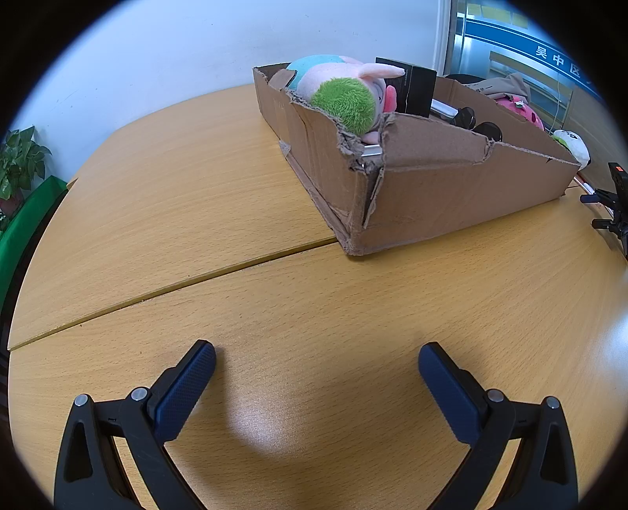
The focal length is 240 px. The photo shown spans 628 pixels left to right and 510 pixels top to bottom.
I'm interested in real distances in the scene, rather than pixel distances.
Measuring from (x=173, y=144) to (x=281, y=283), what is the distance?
0.32m

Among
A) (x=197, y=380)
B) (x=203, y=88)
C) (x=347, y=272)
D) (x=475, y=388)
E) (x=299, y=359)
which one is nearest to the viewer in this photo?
(x=475, y=388)

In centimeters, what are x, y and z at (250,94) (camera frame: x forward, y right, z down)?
(45.6, -15.4, -43.0)

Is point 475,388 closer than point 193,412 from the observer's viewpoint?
Yes

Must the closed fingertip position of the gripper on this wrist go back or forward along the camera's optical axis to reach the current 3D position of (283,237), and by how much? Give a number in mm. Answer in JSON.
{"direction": "forward", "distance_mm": 25}

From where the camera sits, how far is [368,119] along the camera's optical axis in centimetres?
17.2

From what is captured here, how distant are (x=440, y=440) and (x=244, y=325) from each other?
114 millimetres

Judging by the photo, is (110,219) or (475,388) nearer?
(475,388)

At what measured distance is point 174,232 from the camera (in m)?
0.16

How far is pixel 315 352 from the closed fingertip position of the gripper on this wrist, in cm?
2.0

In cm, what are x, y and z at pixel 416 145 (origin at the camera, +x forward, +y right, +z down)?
(8.1, 4.1, -5.1)

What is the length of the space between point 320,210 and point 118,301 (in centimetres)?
15.8

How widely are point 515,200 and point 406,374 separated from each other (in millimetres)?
171

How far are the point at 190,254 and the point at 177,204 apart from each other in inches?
2.78

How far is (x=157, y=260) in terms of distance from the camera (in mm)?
147

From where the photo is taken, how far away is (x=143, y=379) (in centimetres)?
9.9

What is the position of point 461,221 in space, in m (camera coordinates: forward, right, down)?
(0.142, 0.102, -0.035)

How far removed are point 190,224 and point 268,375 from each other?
5.05 inches

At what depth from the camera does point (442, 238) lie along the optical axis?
15.4cm

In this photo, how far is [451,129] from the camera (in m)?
0.08

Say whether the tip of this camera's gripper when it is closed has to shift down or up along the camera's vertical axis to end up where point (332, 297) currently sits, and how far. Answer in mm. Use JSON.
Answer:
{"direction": "up", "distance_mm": 21}

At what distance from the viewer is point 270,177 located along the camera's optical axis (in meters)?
0.20

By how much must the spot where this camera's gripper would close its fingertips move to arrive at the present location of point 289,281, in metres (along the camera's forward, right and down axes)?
(0.004, -0.013, -0.029)

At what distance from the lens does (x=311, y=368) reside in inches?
4.20

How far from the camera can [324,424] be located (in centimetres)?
9.0

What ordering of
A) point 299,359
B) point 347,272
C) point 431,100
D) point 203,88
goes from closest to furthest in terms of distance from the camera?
point 299,359 < point 347,272 < point 431,100 < point 203,88

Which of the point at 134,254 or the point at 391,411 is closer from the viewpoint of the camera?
the point at 391,411
